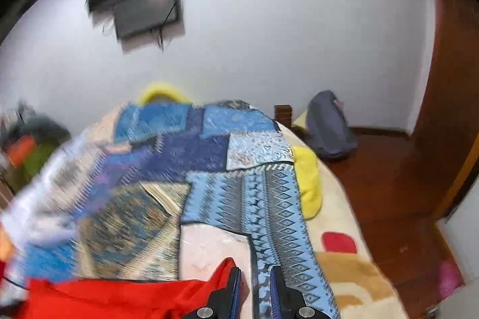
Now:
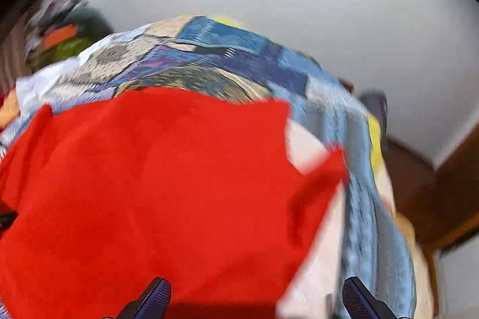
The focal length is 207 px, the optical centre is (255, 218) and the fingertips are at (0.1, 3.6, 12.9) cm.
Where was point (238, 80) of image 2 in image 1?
[158, 191]
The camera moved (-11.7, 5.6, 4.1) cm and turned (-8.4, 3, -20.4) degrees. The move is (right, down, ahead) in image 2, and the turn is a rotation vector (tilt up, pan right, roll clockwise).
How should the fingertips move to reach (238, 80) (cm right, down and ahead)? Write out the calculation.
In image 1: (158, 191)
Lens distortion: too large to triangulate
Estimated depth ≈ 24.6 cm
Right of the camera ≈ -2.4 cm
Down from the camera ≈ -19.8 cm
From the fingertips = (right, down, depth) − fingertips = (-2.4, -19.8, 24.6) − (0.1, 3.6, 12.9) = (-2.5, -23.4, 11.7) cm
Between the fingers? no
